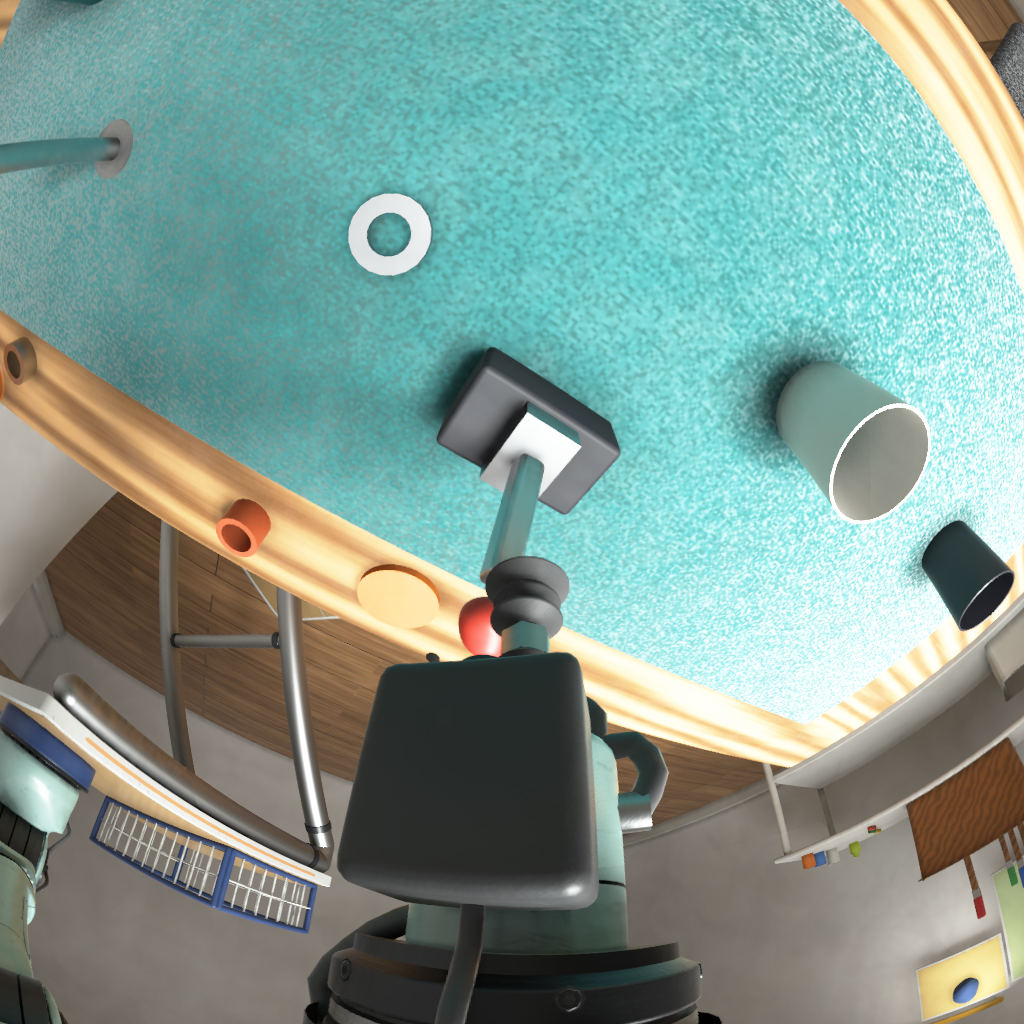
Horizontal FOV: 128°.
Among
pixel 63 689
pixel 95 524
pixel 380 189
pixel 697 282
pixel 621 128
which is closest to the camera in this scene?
pixel 621 128

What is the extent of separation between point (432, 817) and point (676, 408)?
298 mm

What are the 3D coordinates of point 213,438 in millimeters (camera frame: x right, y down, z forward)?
(-246, -61, 319)

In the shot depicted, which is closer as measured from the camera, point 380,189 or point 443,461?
point 380,189

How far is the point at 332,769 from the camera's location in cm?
260.1

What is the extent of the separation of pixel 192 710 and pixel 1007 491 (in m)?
3.658

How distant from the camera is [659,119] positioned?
7.29 inches

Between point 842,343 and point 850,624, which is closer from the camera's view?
point 842,343

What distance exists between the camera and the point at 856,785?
2003 mm

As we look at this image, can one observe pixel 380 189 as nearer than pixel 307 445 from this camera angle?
Yes

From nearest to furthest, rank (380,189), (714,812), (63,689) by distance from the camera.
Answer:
(380,189), (63,689), (714,812)

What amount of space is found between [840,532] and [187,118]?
0.627 meters

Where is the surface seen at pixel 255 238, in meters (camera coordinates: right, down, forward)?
(-0.168, -0.180, 0.230)

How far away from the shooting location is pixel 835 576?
1.262ft

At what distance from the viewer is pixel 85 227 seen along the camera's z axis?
201 mm

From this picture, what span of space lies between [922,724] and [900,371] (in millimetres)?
2815

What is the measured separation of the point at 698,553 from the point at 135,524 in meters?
1.948

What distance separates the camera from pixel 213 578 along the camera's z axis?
5.019 ft

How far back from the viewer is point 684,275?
24.2 cm

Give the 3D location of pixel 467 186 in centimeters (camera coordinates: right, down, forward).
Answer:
(-2.6, -18.8, 21.7)

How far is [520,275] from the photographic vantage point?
0.249m

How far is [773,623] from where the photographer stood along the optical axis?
0.425 meters

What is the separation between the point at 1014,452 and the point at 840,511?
35.4 centimetres
